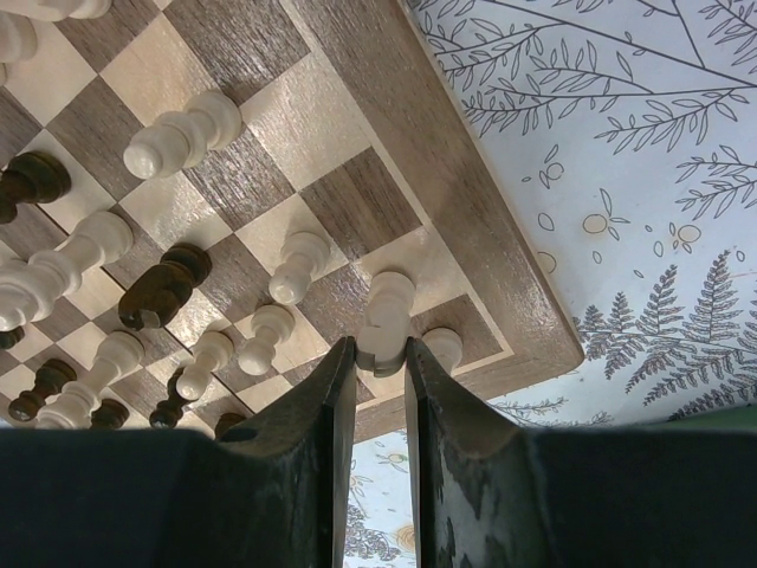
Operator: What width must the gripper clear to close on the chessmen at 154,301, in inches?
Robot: 0.6
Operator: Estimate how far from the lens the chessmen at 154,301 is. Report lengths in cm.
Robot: 14.4
